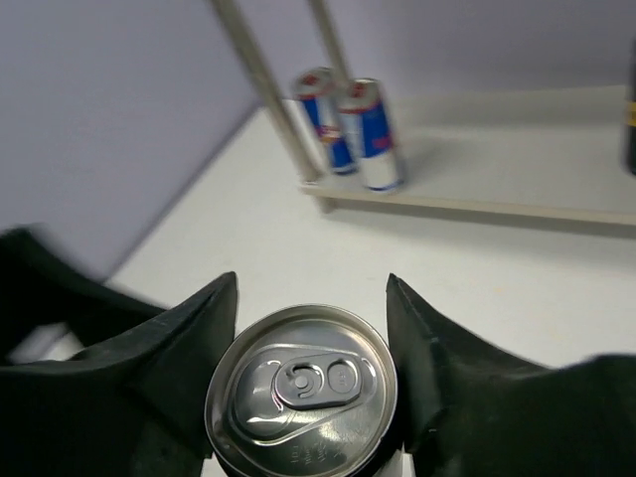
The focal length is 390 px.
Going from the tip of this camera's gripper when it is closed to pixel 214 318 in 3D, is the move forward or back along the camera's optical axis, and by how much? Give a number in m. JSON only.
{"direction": "back", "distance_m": 0.038}

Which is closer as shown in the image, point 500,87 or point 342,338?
point 342,338

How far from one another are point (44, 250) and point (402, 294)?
0.570 feet

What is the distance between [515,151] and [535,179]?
0.051 m

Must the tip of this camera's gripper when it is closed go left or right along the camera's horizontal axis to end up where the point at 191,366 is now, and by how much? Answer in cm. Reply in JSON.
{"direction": "left", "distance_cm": 2.8}

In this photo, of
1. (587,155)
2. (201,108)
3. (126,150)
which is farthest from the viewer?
(201,108)

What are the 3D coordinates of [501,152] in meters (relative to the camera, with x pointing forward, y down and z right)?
(0.467, -0.101, 0.210)

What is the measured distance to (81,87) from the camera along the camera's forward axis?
597 mm

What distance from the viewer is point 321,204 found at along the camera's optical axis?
0.592 m

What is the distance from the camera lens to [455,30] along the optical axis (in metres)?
0.539

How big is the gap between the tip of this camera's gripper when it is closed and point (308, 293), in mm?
384

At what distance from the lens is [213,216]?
715mm

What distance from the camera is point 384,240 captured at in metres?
0.535

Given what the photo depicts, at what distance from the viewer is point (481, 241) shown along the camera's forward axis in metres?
0.479

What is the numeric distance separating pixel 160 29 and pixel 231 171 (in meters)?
0.272

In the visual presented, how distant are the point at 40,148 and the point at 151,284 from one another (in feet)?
0.862

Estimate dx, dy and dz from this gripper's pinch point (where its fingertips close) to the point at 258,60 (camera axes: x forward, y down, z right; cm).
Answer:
(26.8, -20.8, -6.7)

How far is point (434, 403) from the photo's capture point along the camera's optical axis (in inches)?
3.00

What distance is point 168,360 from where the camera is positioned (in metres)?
0.082

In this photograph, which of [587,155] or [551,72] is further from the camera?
[551,72]

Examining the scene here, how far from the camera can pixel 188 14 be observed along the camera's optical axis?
70.2 cm

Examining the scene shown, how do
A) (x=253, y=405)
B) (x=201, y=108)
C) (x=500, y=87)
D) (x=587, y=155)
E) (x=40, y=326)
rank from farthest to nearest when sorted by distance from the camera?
(x=201, y=108), (x=500, y=87), (x=587, y=155), (x=40, y=326), (x=253, y=405)

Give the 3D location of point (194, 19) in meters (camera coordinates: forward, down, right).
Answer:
(0.713, -0.400, -0.242)

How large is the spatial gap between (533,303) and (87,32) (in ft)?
2.349

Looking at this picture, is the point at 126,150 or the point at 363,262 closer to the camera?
the point at 363,262

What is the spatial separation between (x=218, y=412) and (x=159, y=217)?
730 mm

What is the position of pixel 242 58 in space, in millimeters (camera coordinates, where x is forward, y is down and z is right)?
(410, -188, -88)
